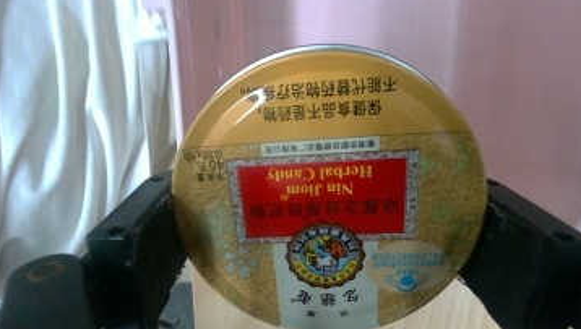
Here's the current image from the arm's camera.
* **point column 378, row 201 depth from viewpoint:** 0.076 m
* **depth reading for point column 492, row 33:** 0.237 m
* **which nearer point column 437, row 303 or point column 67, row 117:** point column 67, row 117
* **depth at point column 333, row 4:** 0.238 m
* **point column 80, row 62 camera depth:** 0.243 m
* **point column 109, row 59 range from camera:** 0.248 m
